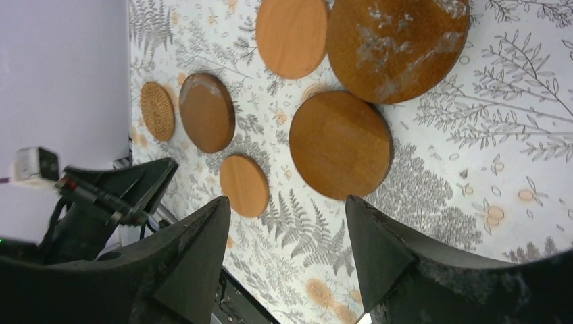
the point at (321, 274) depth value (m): 0.358
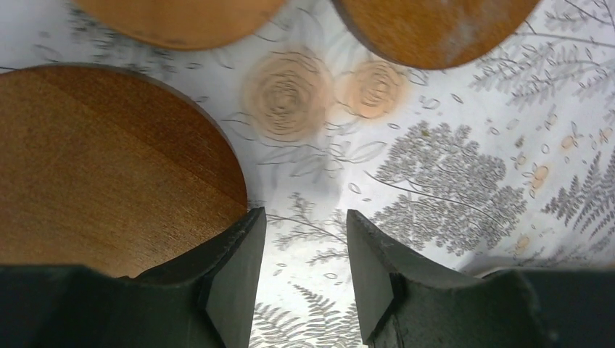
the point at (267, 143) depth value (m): 0.139
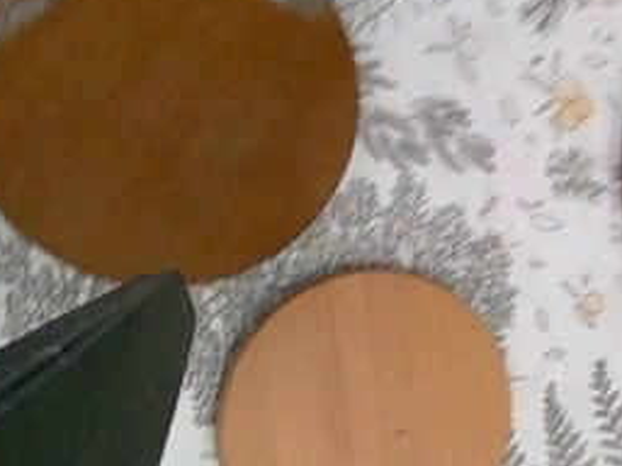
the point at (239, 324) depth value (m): 0.317
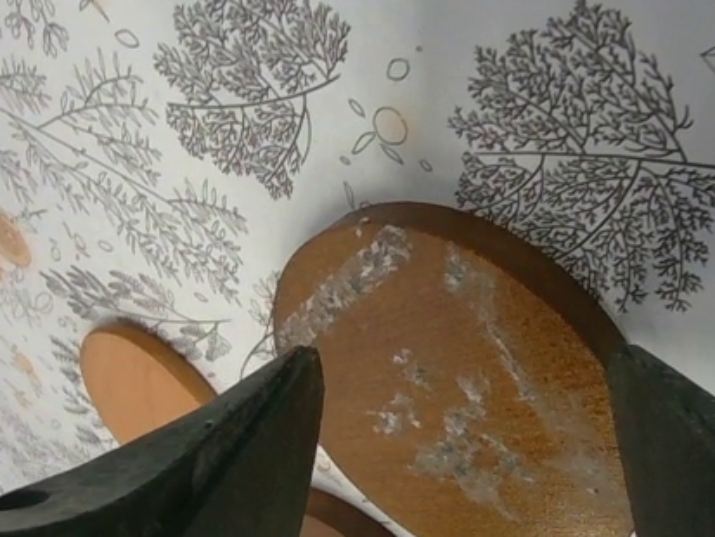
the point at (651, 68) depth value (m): 0.123
